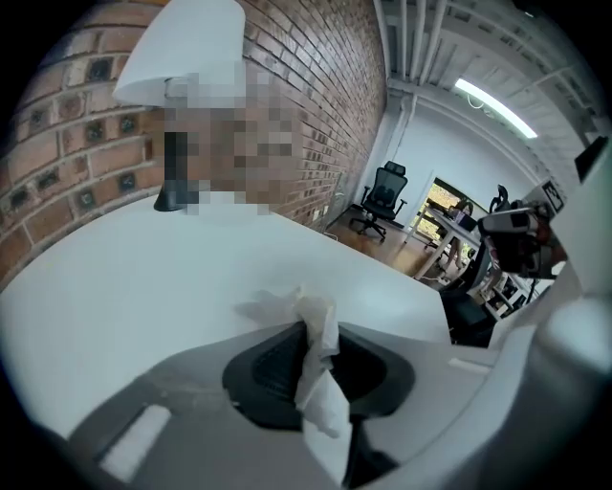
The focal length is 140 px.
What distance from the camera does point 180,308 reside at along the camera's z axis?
0.091 metres

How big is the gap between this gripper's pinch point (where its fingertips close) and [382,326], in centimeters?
6.8

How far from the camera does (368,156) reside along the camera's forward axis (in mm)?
2339

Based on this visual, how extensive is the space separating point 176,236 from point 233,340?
0.162 meters

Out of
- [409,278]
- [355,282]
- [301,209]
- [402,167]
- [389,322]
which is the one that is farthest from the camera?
[402,167]

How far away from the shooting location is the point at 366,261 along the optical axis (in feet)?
0.685

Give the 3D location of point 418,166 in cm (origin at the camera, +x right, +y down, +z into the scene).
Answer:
(196.0, -153.3, 207.0)

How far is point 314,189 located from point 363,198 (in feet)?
4.448

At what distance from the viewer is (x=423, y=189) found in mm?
2217

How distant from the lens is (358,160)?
178.9cm

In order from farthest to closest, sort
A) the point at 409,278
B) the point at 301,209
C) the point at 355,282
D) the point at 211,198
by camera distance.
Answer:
the point at 301,209 → the point at 211,198 → the point at 409,278 → the point at 355,282

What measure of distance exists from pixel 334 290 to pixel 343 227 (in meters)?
2.070

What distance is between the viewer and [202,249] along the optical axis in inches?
5.88

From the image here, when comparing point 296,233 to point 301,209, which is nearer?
point 296,233

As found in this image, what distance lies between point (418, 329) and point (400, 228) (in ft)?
10.484

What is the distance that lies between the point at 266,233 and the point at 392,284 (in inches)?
7.60

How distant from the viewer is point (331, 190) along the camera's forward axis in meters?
1.363

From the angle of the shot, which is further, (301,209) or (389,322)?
(301,209)

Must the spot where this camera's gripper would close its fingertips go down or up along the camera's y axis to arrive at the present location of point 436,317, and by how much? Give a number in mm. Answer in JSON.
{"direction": "down", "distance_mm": 35}

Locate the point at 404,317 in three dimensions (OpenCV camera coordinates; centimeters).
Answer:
(10.5, 7.6, 13.8)

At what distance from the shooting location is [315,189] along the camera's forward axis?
102.3 centimetres

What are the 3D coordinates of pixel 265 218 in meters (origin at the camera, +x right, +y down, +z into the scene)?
(-0.079, -0.054, 0.243)

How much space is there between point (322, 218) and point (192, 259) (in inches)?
57.25

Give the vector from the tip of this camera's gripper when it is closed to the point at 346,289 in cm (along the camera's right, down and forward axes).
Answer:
(3.2, -0.9, 4.6)

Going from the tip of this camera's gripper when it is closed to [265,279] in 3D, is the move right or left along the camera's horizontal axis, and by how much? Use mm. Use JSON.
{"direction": "left", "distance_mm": 54}

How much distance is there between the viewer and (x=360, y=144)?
1.555 meters

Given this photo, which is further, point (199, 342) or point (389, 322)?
point (389, 322)
